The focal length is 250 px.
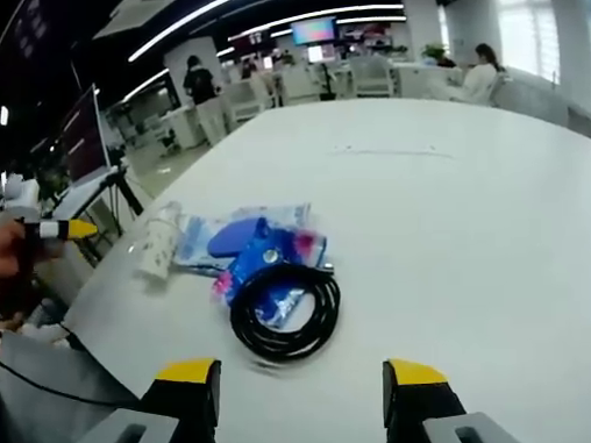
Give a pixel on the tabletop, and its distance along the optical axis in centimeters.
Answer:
[471, 212], 30.9 centimeters

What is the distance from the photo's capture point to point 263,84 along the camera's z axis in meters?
2.80

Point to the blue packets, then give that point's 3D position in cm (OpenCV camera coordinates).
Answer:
(260, 252), at (-4.6, 4.1, 31.6)

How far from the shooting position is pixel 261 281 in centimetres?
26.6

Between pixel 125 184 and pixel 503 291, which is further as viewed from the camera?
pixel 125 184

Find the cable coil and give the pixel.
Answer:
[285, 314]

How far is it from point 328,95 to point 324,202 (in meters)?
3.73

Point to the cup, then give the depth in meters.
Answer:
[159,241], 0.335 meters

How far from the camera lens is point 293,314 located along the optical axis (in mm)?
253

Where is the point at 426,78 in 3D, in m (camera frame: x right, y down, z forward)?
(1.577, -1.799, 2.329)

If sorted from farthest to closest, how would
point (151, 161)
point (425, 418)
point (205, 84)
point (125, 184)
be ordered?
point (151, 161)
point (205, 84)
point (125, 184)
point (425, 418)

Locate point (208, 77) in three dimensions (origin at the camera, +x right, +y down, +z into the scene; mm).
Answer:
(-1173, -2013, 2812)

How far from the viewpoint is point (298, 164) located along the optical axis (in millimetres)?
544

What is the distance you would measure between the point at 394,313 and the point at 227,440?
211mm

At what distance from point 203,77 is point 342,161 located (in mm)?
3208

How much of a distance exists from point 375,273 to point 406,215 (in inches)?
4.66

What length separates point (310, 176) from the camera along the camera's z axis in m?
0.49

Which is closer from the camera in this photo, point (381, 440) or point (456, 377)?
point (381, 440)

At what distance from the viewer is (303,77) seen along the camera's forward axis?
345.5 centimetres

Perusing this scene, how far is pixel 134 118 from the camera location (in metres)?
4.08

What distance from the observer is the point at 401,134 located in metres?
0.58
